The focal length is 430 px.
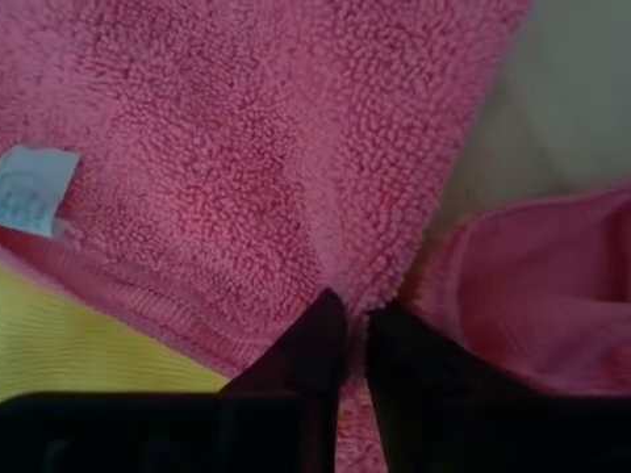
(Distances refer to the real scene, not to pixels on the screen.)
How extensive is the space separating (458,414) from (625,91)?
0.118m

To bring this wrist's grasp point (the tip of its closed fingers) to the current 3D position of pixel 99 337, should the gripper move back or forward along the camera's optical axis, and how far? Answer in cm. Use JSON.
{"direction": "forward", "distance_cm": 3.0}

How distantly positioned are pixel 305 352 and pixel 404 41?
8.1 cm

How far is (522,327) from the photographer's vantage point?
10.2 cm

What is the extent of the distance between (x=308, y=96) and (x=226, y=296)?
0.057 metres

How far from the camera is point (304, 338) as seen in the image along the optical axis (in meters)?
0.076

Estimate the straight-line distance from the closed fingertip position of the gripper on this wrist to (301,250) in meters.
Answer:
0.023

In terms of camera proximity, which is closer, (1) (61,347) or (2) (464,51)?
(2) (464,51)

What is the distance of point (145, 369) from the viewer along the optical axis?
0.135 metres

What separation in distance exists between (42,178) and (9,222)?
1.5 cm

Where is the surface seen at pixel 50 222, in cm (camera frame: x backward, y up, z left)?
(-11.5, 0.4, 7.2)

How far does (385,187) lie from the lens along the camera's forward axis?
104 millimetres

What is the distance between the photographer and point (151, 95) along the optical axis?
0.392 ft

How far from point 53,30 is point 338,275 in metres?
0.108

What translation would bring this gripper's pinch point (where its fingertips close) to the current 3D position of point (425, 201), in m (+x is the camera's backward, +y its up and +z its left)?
(0.005, 0.029, -0.015)

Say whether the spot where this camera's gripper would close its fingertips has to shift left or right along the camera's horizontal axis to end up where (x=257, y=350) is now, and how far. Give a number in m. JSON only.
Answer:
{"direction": "left", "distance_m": 0.027}

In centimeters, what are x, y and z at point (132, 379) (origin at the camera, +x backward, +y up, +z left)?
(-13.4, -4.5, 5.8)

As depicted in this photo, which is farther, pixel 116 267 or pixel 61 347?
pixel 61 347

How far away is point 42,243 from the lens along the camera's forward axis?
4.68 inches

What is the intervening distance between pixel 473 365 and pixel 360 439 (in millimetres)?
53

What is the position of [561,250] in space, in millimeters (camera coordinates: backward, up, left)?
(-107, -4, -63)

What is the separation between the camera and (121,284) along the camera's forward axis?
11.7 cm

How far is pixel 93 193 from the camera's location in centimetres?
12.0

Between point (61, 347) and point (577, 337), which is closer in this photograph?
point (577, 337)

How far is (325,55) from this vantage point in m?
0.110
